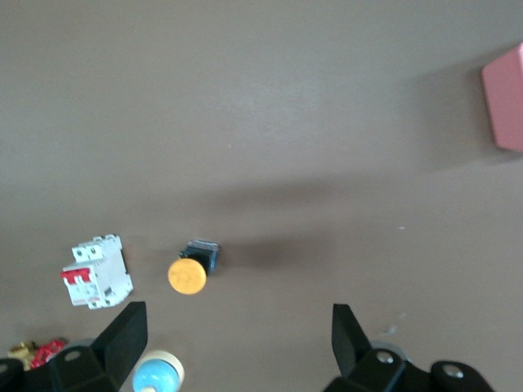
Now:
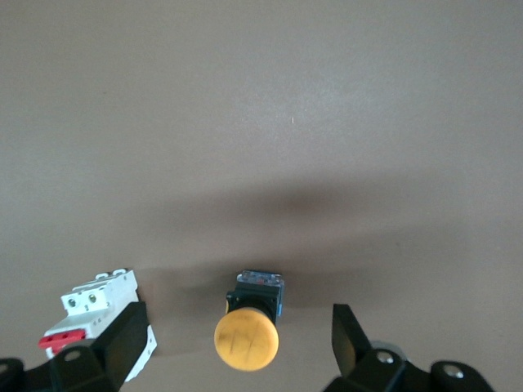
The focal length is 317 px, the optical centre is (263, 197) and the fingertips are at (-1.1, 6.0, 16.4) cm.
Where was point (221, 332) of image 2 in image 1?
[172, 271]
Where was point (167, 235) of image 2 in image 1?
[143, 214]
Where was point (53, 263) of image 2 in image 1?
[64, 228]
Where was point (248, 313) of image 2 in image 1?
[189, 261]
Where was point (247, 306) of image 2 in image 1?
[190, 258]
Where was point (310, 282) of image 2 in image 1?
[235, 249]
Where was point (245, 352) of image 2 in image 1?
[185, 283]
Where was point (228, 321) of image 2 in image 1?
[177, 264]
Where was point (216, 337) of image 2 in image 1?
[169, 273]
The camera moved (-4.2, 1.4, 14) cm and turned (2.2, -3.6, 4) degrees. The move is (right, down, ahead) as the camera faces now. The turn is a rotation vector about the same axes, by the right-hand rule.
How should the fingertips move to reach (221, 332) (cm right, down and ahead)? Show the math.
In image 1: (172, 271)
Lens distortion: small
Without the rotation = (172, 271) rotated by (-2.2, 3.6, -4) degrees = (198, 288)
Parallax in y = 288 − 332 = -44 px
Pixels from centre = 288 − 197 = 91 px
Depth = (focal length × move down − pixels from centre × move ahead) ÷ parallax = (317 × 1.4 − 91 × 14) ÷ (-44) = (443.8 − 1274) ÷ (-44) = -830.2 ÷ (-44) = 18.9 cm
Right of the camera = (x − centre x) × depth ÷ focal length = (221 − 263) × 18.9 ÷ 317 = -2.5 cm
Down from the camera = (y − centre y) × depth ÷ focal length = (332 − 197) × 18.9 ÷ 317 = 8.0 cm
Offset = (right, down, depth) − fingertips = (-2.5, 8.0, 18.9) − (-1.1, 6.0, 16.4) = (-1.4, 2.0, 2.5) cm
Is that point where the fingertips would close? no
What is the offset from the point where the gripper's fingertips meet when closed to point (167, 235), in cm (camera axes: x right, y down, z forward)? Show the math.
In image 1: (143, 214)
Lens distortion: small
Without the rotation = (143, 214) rotated by (-2.2, 3.6, -4) degrees = (167, 233)
Parallax in y = 233 − 235 = -2 px, too small to triangulate
Estimated depth ≈ 26.5 cm
Right of the camera = (x − centre x) × depth ÷ focal length = (167 − 263) × 26.5 ÷ 317 = -8.0 cm
Down from the camera = (y − centre y) × depth ÷ focal length = (235 − 197) × 26.5 ÷ 317 = 3.2 cm
Offset = (right, down, depth) − fingertips = (-8.0, 3.2, 26.5) − (-1.1, 6.0, 16.4) = (-6.9, -2.8, 10.1) cm
Is that point where the fingertips would close? no
